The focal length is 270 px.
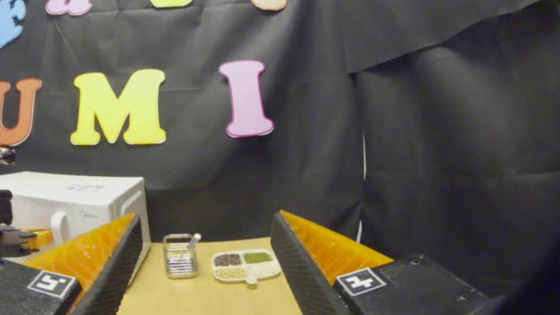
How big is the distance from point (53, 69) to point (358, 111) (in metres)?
1.203

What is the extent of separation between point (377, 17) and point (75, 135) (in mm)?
1195

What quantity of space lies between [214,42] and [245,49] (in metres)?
0.122

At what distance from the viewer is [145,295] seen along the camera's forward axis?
439 mm

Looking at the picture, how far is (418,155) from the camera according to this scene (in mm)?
746

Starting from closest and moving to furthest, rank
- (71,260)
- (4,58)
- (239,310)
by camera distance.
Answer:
1. (71,260)
2. (239,310)
3. (4,58)

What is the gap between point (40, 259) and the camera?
0.225 feet

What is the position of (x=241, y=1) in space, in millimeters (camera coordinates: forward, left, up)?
(898, 116, 714)

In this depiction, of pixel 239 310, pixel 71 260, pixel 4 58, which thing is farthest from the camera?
pixel 4 58

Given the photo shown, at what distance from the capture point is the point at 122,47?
76.4 centimetres

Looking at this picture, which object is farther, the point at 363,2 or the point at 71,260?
the point at 363,2

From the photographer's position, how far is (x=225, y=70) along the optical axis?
34.54 inches

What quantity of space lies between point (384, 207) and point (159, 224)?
2.571 ft

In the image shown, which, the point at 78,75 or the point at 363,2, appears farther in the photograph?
the point at 363,2

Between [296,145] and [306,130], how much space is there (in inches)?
2.82

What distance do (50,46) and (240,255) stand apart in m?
1.094

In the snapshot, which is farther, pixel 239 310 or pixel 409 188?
pixel 409 188

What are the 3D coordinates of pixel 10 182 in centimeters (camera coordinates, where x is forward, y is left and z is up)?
(39.4, 63.3, -11.4)

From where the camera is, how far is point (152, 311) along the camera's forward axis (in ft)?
1.281

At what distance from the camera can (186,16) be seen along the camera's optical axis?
835 millimetres

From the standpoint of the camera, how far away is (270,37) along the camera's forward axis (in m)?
0.919

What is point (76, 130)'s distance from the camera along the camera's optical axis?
2.372 feet

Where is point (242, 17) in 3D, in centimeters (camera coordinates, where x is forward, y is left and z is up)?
(89.3, 11.3, 61.1)
